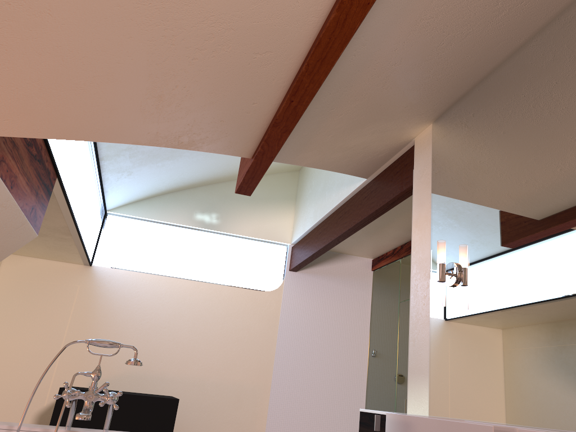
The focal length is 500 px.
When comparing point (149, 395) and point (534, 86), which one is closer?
point (534, 86)

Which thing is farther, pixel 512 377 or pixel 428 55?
pixel 428 55

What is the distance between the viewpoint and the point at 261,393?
516 centimetres

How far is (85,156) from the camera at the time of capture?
372 centimetres

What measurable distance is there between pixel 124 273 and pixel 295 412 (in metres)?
2.28

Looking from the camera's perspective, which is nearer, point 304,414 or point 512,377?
point 512,377

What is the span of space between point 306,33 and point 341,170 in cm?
177

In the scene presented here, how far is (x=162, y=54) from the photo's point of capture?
5.21 ft

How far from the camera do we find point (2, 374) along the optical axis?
454cm

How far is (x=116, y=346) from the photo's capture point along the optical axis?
2.04 meters

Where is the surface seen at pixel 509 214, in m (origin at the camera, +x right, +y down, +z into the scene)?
(0.95, -0.09, 2.14)

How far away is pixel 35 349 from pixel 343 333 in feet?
10.3

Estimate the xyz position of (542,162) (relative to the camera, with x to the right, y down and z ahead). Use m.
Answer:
(1.03, -0.30, 2.02)

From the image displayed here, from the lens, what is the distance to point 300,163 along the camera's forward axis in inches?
121

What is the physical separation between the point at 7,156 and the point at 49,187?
0.78 m

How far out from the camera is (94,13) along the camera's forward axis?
1.31m

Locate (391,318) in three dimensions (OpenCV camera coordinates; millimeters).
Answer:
(1087, 871, 5248)

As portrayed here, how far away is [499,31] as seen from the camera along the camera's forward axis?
2167mm

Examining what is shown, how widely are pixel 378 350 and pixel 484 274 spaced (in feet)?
11.0

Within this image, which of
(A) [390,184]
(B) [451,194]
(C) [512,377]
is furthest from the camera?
(A) [390,184]

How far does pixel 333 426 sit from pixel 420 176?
3.28 metres

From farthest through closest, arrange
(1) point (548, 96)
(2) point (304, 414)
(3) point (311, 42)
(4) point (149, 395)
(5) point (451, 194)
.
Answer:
(2) point (304, 414), (4) point (149, 395), (5) point (451, 194), (1) point (548, 96), (3) point (311, 42)

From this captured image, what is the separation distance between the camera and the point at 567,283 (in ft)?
5.77
